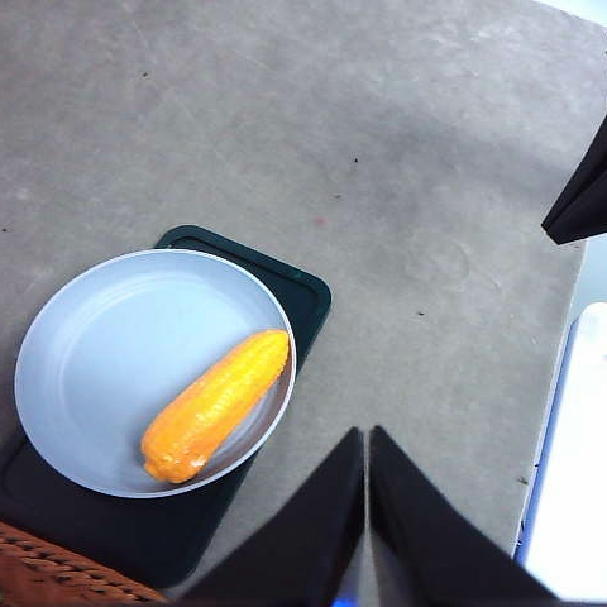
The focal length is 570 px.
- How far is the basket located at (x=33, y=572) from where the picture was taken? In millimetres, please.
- 340 mm.
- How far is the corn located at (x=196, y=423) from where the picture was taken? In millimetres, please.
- 401 mm.
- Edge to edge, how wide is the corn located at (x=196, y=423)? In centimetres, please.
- 4.4 cm.
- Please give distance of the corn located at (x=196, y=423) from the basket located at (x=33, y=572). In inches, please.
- 4.9 in.
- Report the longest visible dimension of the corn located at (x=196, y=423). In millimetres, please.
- 136 mm.
